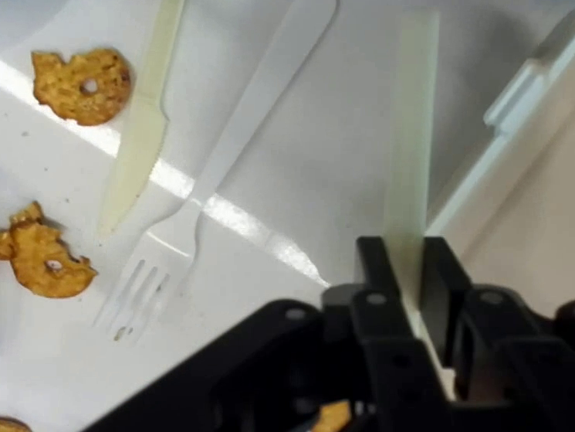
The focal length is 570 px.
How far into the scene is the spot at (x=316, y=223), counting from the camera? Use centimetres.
26.5 centimetres
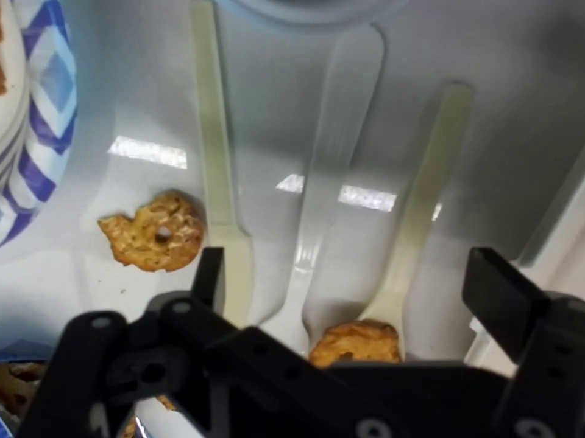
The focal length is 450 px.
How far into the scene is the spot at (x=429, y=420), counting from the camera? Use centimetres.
8.3 centimetres
